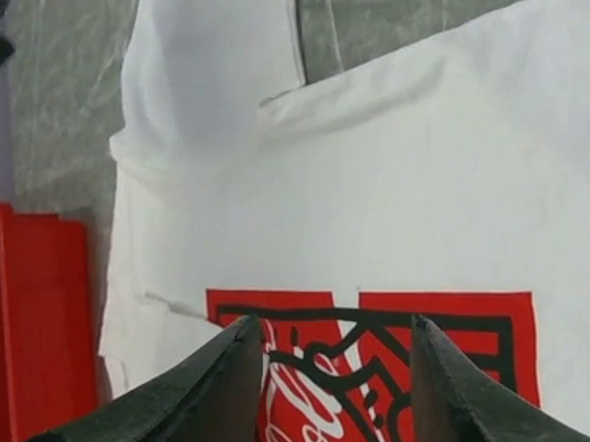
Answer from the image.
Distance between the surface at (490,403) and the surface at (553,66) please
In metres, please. 0.189 m.
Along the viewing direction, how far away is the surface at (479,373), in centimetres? 10.3 cm.
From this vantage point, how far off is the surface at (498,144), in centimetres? 25.8 cm.
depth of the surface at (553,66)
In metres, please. 0.238 m.
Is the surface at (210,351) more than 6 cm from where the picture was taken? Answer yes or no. Yes.
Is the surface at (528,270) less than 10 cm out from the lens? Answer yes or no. No.
